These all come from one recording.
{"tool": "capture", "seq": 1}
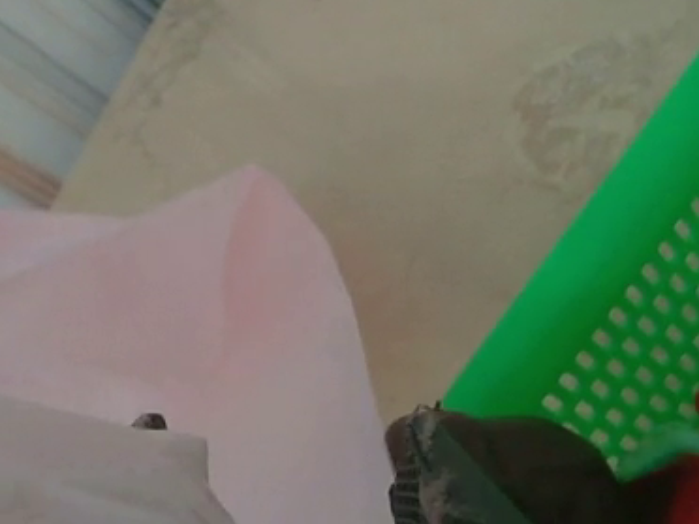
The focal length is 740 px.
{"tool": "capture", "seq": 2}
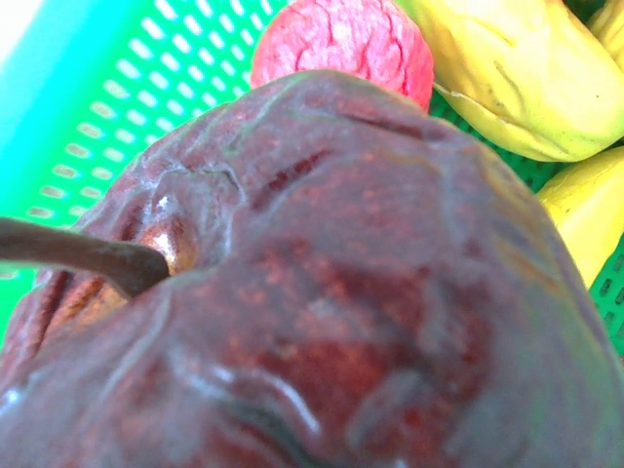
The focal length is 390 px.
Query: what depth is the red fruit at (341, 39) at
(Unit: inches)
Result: 4.6 in
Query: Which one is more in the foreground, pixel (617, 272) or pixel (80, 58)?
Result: pixel (80, 58)
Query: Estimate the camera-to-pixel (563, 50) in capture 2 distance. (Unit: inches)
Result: 4.9 in
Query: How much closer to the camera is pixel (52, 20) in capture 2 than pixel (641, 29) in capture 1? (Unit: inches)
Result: 9.8 in
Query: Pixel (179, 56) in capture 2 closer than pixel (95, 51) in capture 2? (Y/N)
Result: N
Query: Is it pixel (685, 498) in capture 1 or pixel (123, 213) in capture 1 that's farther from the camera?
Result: pixel (123, 213) in capture 1
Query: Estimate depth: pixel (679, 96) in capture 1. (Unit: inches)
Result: 8.0 in
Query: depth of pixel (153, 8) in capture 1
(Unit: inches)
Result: 30.5 in
